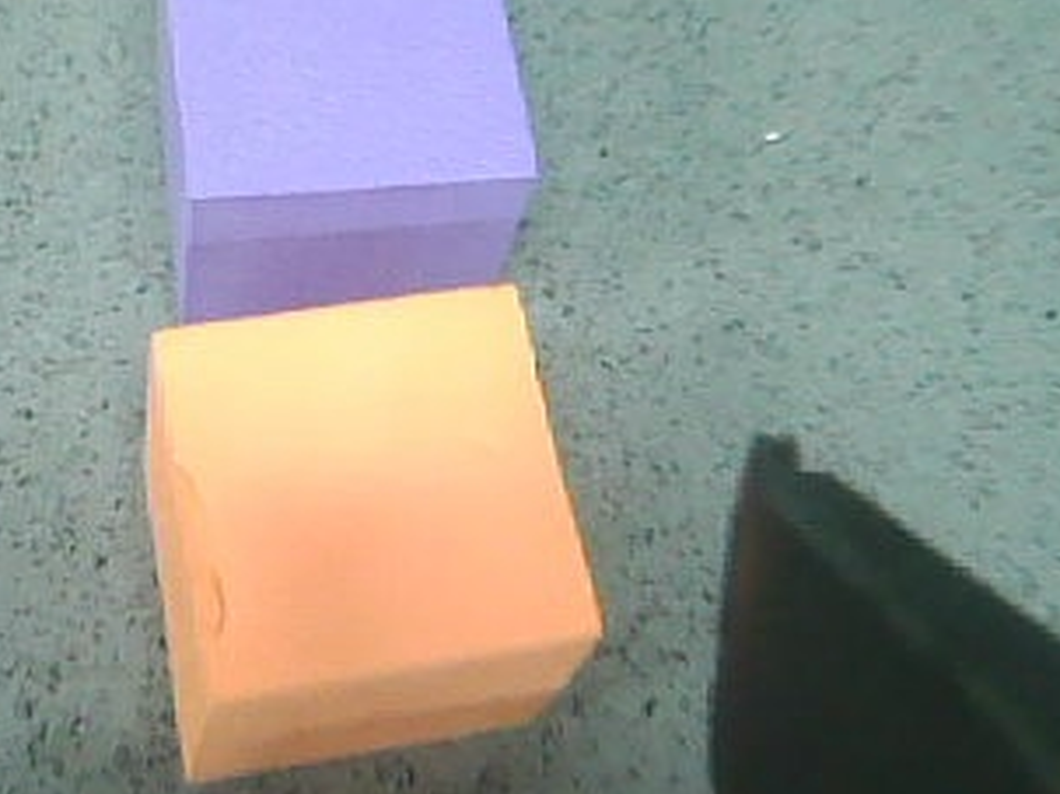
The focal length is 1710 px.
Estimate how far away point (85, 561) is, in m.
0.313
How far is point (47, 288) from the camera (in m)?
0.339
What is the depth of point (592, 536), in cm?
32.4
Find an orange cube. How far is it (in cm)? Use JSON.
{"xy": [369, 547], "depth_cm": 25.8}
